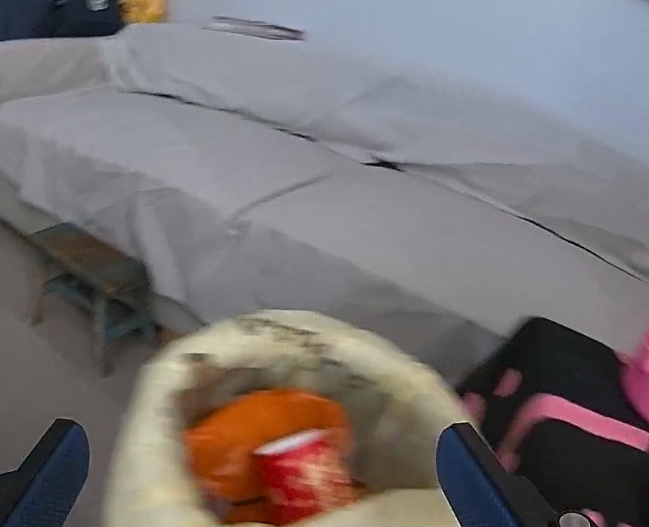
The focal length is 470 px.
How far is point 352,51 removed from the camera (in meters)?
1.467

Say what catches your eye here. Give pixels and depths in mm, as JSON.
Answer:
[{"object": "grey covered sofa", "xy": [336, 161], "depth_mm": 1184}, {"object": "small stool", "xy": [94, 282], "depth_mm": 846}, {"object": "orange plastic bag", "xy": [253, 441], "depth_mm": 294}, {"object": "red paper cup", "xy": [298, 475], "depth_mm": 277}]

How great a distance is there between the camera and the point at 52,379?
33.78 inches

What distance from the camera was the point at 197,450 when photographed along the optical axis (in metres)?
0.272

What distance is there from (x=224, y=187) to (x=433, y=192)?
0.520m

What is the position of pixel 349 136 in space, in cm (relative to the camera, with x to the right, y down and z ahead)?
(7.8, -36.1, 129.4)

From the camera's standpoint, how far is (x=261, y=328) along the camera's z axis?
1.088 feet

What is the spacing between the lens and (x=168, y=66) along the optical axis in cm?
150.5

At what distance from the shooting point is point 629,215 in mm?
1013

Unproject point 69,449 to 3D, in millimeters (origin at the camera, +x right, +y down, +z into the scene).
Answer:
(-54, 40, 84)

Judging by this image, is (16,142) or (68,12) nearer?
(16,142)

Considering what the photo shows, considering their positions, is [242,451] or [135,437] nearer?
[135,437]

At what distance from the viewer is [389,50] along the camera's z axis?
1.413 m

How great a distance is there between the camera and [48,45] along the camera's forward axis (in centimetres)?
129.1

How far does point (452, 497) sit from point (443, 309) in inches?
23.31

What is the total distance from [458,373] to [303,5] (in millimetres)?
1377

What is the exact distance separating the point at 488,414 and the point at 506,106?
0.903m

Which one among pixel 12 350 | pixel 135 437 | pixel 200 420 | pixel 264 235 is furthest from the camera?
pixel 12 350
